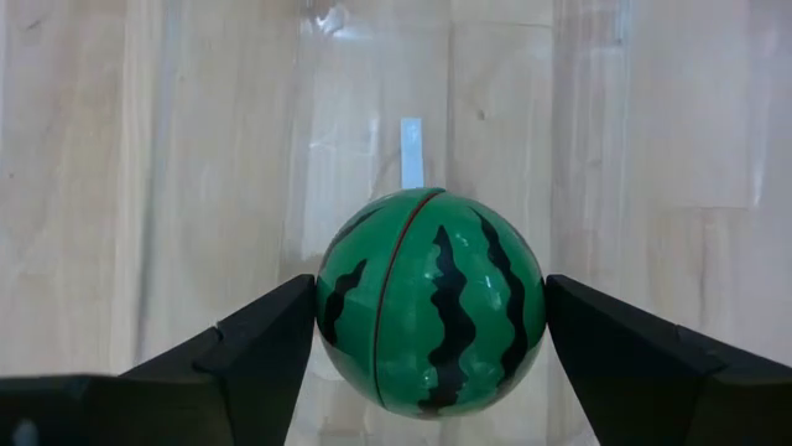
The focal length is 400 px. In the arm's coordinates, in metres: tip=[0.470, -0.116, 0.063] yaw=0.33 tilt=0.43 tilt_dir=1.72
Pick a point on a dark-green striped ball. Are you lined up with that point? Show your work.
Dark-green striped ball: pixel (431, 301)
Going straight down, the gripper lands at: (436, 296)
Offset right in the picture ≈ -0.006 m
Offset up in the picture ≈ 0.002 m
Picture right, in the arm's axes = (cos(yaw), sin(yaw)) = (cos(0.33), sin(0.33)) = (0.946, 0.324)
Picture up, in the arm's axes = (-sin(yaw), cos(yaw)) = (-0.324, 0.946)
Move = offset right × picture right + offset up × picture up = -0.006 × (0.946, 0.324) + 0.002 × (-0.324, 0.946) = (-0.006, 0.000) m
New position = tip + move = (0.470, -0.116) + (-0.006, 0.000) = (0.464, -0.116) m
Length of the move = √((-0.006)² + 0.000²) = 0.006 m
Lined up (within 0.02 m)? 0.006 < 0.02, so yes
